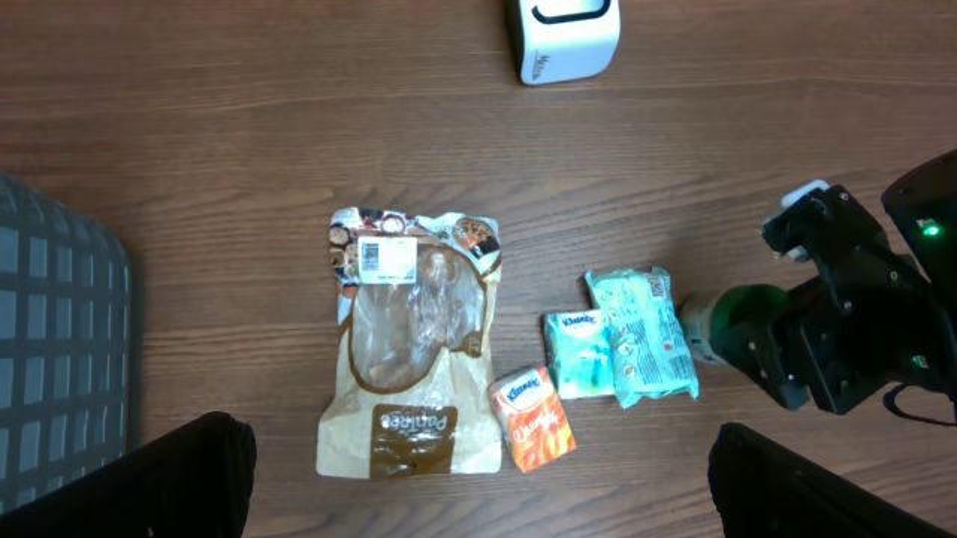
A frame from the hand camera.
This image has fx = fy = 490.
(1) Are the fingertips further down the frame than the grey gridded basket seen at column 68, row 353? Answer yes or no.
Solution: Yes.
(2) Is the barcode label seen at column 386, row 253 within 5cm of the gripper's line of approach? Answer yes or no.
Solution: No
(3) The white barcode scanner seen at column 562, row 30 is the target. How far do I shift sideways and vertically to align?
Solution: Translate 7.1cm right and 7.5cm up.
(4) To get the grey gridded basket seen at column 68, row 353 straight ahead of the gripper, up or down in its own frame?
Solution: Go down.
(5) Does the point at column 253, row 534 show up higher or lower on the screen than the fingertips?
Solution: In the picture, the point at column 253, row 534 appears lower than the fingertips.
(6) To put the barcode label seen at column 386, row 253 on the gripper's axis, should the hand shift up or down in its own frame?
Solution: The gripper should go down.
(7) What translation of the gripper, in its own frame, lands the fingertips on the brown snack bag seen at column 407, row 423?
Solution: Go 6.0cm left, 21.5cm down and 23.1cm forward.
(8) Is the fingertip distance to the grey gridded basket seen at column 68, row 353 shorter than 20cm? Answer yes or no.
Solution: No
